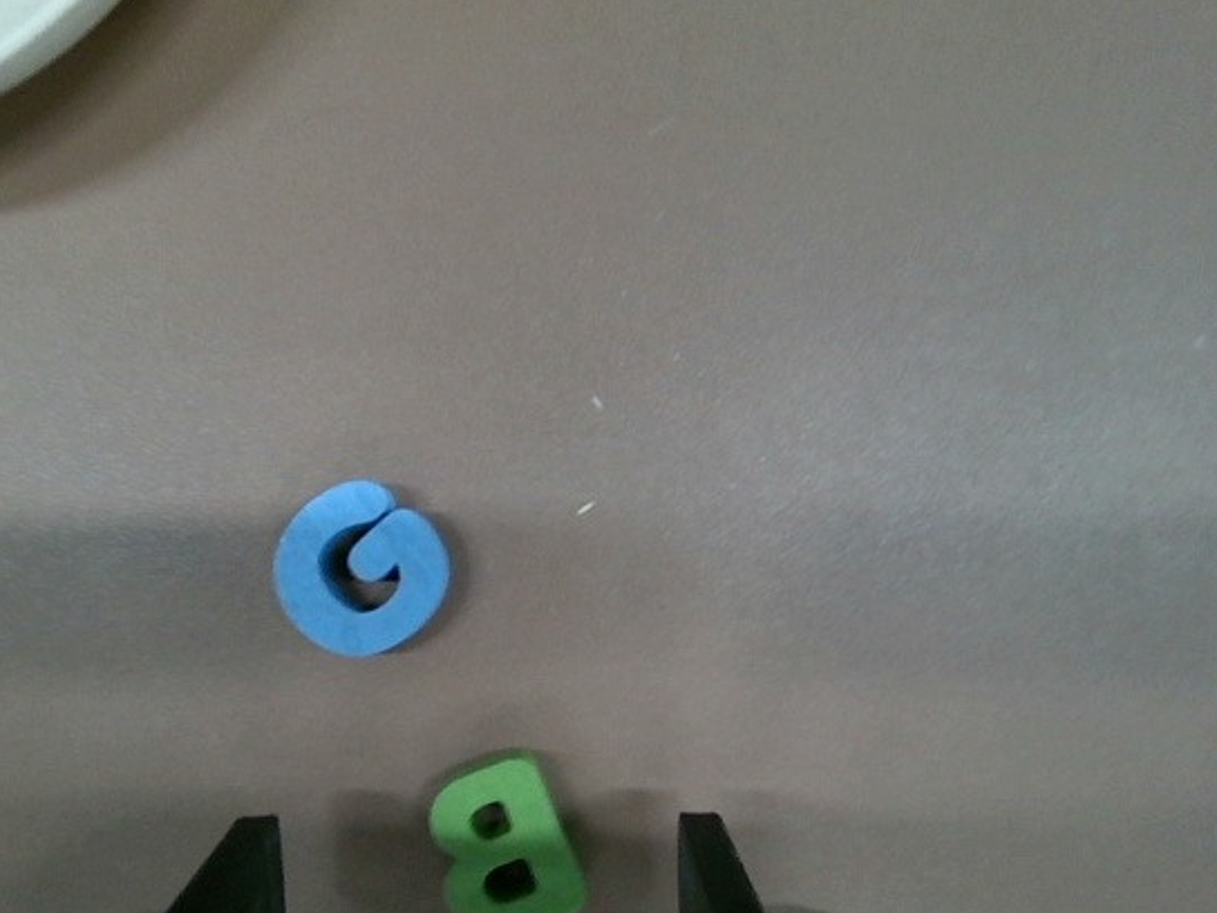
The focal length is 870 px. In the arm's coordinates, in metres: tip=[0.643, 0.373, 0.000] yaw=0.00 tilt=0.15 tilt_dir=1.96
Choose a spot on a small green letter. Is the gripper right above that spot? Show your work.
Small green letter: at (513, 882)
Where the gripper would land: (478, 844)
Offset right in the picture: about 0.006 m
Offset up in the picture: about -0.008 m
Picture right, in the arm's axes = (cos(yaw), sin(yaw)) = (cos(0.00), sin(0.00)) = (1.000, 0.000)
Picture up, in the arm's axes = (-sin(yaw), cos(yaw)) = (0.000, 1.000)
Move = offset right * picture right + offset up * picture up = 0.006 * (1.000, 0.000) + (-0.008) * (0.000, 1.000) = (0.006, -0.008) m
New position = tip + move = (0.643, 0.373) + (0.006, -0.008) = (0.649, 0.365) m
Distance to move = sqrt(0.006^2 + (-0.008)^2) = 0.010 m
Lined up (within 0.02 m)? 0.010 < 0.02, so yes
